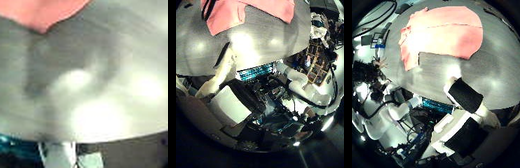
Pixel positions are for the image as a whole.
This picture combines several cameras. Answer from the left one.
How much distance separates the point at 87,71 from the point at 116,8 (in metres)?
0.169

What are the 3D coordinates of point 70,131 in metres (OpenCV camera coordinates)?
(-0.046, 0.125, 0.329)

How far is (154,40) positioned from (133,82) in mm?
135

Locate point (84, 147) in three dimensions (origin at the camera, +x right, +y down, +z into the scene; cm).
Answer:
(-5.6, 64.8, 122.1)

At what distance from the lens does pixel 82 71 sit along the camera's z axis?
0.964 feet

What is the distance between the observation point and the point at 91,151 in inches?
49.83

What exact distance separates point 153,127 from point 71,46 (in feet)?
1.137

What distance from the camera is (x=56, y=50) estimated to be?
28.5cm

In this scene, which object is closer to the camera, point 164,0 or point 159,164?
point 164,0

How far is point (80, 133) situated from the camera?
329mm

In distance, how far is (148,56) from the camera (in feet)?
0.919

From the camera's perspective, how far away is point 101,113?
31.7 cm

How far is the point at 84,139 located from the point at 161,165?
1968 mm

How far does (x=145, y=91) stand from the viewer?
303mm

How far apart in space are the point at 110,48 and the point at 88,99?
0.136m

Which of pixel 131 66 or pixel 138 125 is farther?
pixel 138 125

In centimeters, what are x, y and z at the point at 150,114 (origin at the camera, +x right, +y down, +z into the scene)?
(19.8, 10.2, 32.0)

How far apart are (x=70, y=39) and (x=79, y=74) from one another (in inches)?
3.27

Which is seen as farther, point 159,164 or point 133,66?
point 159,164

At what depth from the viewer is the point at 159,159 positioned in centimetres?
135.1

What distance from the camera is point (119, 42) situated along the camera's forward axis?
0.903 feet
